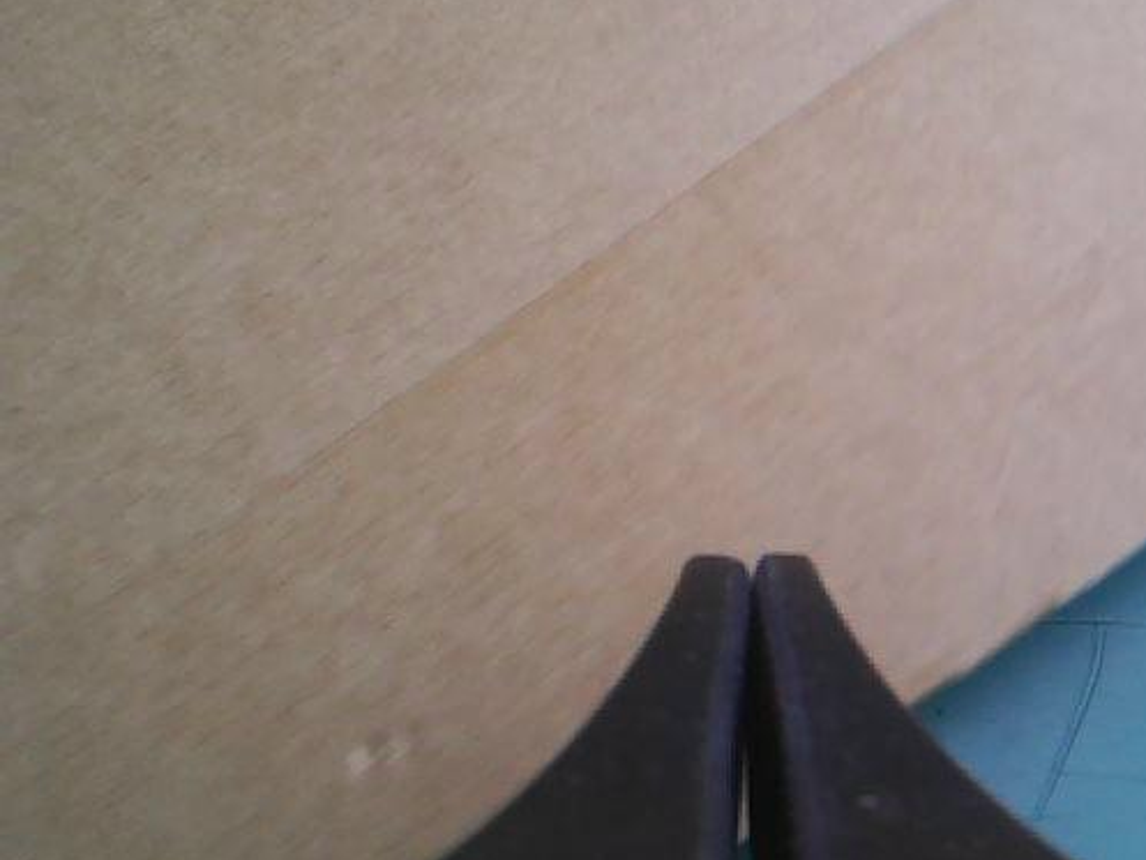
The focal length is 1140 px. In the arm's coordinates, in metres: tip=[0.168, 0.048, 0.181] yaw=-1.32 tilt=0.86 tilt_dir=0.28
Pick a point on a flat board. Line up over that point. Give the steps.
Flat board: at (577, 187)
Where the gripper would land: (756, 772)
Gap right in the image ≈ -0.042 m
Gap up in the image ≈ 0.127 m
Image right, in the arm's axes = (cos(yaw), sin(yaw)) = (cos(-1.32), sin(-1.32)) = (0.248, -0.969)
Image up, in the arm's axes = (-sin(yaw), cos(yaw)) = (0.969, 0.248)
Move = gap right × image right + gap up × image up = -0.042 × (0.248, -0.969) + 0.127 × (0.969, 0.248) = (0.113, 0.072) m
New position = tip + move = (0.168, 0.048) + (0.113, 0.072) = (0.281, 0.120) m
Length of the move = √(0.113² + 0.072²) = 0.134 m
Lined up before moving (within 0.02 m)? 0.134 ≥ 0.02, so no
